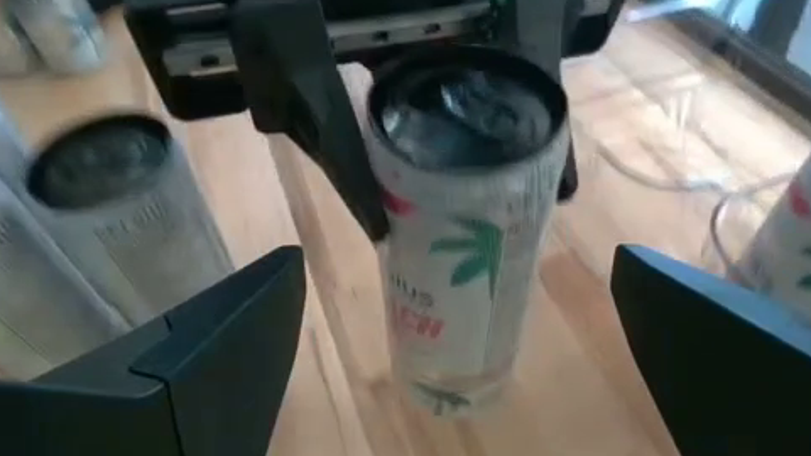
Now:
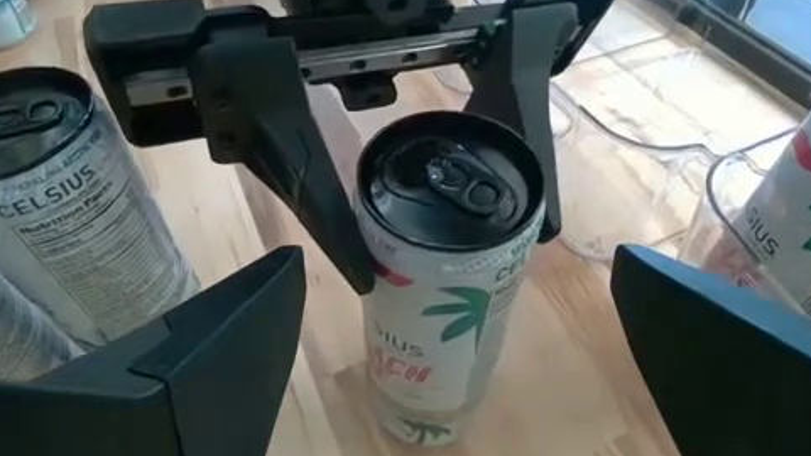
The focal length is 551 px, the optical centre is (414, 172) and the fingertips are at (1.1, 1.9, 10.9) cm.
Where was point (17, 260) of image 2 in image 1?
[106, 274]
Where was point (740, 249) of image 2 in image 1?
[743, 283]
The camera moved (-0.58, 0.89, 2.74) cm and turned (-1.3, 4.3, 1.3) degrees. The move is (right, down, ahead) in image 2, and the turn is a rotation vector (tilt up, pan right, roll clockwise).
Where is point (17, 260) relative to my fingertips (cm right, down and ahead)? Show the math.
Same point in image 1: (106, 274)
Lens distortion: small
Without the rotation = (106, 274) rotated by (1.3, -4.3, -1.3) degrees = (53, 273)
Disparity in x = 53 - 17 = 36 px
Pixels from centre = 53 - 414 = -361 px
Depth = (focal length × move right - pixels from centre × move ahead) / disparity = (551 × (-0.58) - (-361) × 2.74) / 36 = (-319.58 - (-989.14)) / 36 = 669.56 / 36 = 18.6 cm
Right of the camera ≈ -13.6 cm
Down from the camera ≈ 3.0 cm
From the fingertips = (right, down, depth) - fingertips = (-13.6, 3.0, 18.6) - (1.1, 1.9, 10.9) = (-14.7, 1.1, 7.7) cm
Between the fingers? no
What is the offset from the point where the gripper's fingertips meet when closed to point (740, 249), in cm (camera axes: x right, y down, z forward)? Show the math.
Same point in image 1: (743, 283)
Lens distortion: small
Without the rotation = (743, 283) rotated by (1.3, -4.3, -1.3) degrees = (690, 259)
Disparity in x = 690 - 740 = -50 px
Pixels from centre = 690 - 414 = 276 px
Depth = (focal length × move right - pixels from centre × move ahead) / disparity = (551 × (-0.58) - 276 × 2.74) / (-50) = (-319.58 - 756.24) / (-50) = -1075.82 / (-50) = 21.5 cm
Right of the camera = (x - centre x) × depth / focal length = (740 - 414) × 21.5 / 551 = 12.7 cm
Down from the camera = (y - centre y) × depth / focal length = (249 - 172) × 21.5 / 551 = 3.0 cm
From the fingertips = (right, down, depth) - fingertips = (12.7, 3.0, 21.5) - (1.1, 1.9, 10.9) = (11.6, 1.1, 10.6) cm
Between the fingers? no
